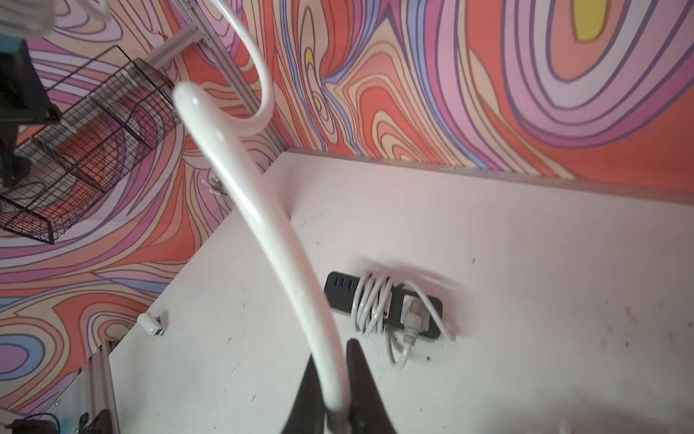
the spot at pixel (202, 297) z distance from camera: 0.571 metres.
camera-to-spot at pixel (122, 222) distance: 0.618 metres.
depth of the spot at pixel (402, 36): 0.394 metres.
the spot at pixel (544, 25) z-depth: 0.288 metres.
